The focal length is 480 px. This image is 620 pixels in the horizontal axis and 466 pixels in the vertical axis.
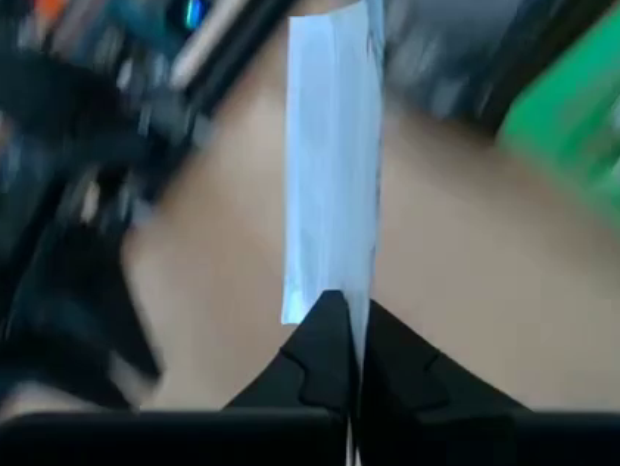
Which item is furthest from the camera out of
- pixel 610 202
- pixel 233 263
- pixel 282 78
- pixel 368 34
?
pixel 282 78

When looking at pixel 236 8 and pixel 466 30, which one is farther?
pixel 236 8

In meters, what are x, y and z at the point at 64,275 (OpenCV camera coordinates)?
(-0.123, 0.021, 0.235)

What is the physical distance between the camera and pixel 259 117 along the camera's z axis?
0.43 metres

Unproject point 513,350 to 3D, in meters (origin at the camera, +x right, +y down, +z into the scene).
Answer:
(0.086, 0.050, 0.204)

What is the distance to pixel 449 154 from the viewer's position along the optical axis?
27.2cm

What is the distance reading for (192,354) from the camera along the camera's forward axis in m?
0.35

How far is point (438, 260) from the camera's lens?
0.812ft

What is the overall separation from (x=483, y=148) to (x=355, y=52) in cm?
17.8

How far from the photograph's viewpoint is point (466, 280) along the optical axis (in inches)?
9.14

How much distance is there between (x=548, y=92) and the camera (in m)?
0.19

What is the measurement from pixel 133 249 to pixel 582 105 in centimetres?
41.6

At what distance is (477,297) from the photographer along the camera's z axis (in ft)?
0.74

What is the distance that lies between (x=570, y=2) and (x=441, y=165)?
97 millimetres

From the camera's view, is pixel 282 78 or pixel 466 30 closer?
pixel 466 30

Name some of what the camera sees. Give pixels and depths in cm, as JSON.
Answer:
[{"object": "flat white sachet", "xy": [332, 161], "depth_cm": 10.9}]

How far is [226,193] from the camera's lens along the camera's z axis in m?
0.41

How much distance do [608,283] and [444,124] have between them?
13.1 cm
